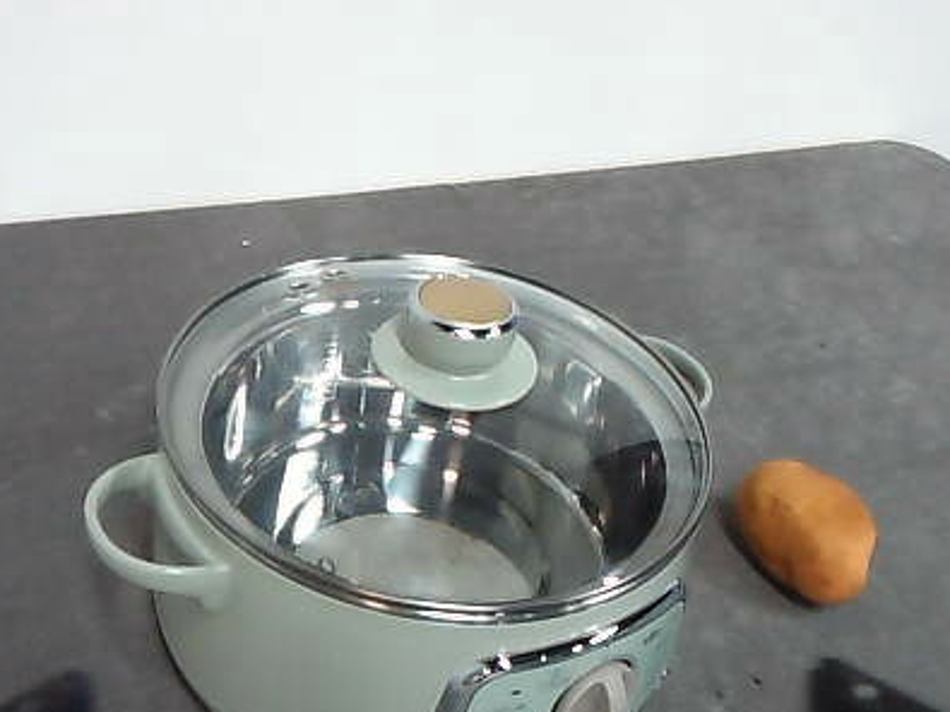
Q: With x increasing rightward in the image, would sorting the list [the potato, the knob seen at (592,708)] by ascending x leave it unchanged?
A: No
Q: If I poke the left side of the lid, as seen in the image, does it move closer to the potato?
A: Yes
Q: If a printer prints this photo starting from its bottom edge, which of the lid or the knob gets printed first?
A: The knob
Q: If sunlight bounced off a mirror at the knob and landed on the lid, which way in the frame would the reflected light travel, right or left?
A: Left
Q: Suppose the gripper picks items starting from the bottom of the frame and working up. Which of the knob or the lid does it pick second?
A: The lid
